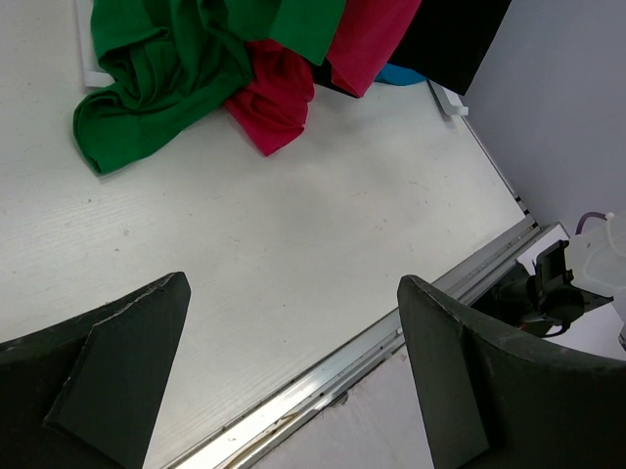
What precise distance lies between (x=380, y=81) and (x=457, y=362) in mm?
650

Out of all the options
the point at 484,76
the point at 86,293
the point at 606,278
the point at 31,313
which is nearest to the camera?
the point at 31,313

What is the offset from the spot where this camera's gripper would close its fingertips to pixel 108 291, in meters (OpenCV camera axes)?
(-0.172, 0.031, 0.193)

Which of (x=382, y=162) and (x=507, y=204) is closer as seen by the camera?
(x=382, y=162)

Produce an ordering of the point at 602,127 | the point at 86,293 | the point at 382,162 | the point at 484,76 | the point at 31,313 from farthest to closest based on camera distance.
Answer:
1. the point at 484,76
2. the point at 602,127
3. the point at 382,162
4. the point at 86,293
5. the point at 31,313

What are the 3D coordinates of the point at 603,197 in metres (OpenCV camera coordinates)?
(0.528, -0.071, 0.672)

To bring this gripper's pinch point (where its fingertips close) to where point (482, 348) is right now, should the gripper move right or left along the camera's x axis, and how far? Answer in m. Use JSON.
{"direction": "right", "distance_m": 0.042}

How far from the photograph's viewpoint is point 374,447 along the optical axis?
0.402 m

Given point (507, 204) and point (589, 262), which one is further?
point (507, 204)

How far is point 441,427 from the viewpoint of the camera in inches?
4.03

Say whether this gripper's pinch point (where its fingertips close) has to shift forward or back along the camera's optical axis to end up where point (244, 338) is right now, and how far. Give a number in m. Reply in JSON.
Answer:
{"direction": "forward", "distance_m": 0.234}

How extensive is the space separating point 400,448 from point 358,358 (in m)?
0.106

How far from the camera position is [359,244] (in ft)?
1.641

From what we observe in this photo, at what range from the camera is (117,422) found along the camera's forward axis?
0.316 ft

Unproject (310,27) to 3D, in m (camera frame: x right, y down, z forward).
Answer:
(0.004, -0.177, 0.320)

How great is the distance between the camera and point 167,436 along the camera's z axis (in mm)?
322

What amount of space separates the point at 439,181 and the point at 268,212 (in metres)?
0.326

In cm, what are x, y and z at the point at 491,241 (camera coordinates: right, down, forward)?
(30.9, 0.6, 63.6)

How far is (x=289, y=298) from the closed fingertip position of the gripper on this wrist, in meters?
0.279

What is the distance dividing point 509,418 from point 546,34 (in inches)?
31.06

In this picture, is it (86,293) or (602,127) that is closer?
(86,293)

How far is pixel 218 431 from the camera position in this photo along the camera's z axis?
1.122 ft

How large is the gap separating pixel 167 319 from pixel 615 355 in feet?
2.712

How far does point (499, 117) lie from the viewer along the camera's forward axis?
2.469 ft

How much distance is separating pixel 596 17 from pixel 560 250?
1.327ft

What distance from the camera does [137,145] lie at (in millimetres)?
402

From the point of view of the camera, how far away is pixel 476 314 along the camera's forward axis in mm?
100
